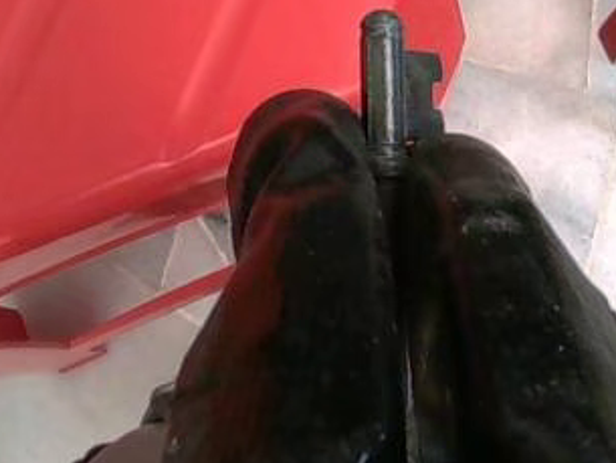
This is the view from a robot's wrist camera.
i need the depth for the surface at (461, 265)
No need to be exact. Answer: I'd say 64 mm.
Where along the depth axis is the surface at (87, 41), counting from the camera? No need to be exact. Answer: Roughly 217 mm from the viewpoint.
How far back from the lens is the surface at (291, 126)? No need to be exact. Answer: Maybe 88 mm.
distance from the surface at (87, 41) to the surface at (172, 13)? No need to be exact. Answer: The distance is about 24 mm.
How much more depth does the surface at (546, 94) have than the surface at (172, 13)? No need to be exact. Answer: About 435 mm further away.
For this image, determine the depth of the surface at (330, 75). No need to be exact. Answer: The depth is 217 mm.
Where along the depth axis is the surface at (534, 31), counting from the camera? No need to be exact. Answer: Looks like 651 mm.
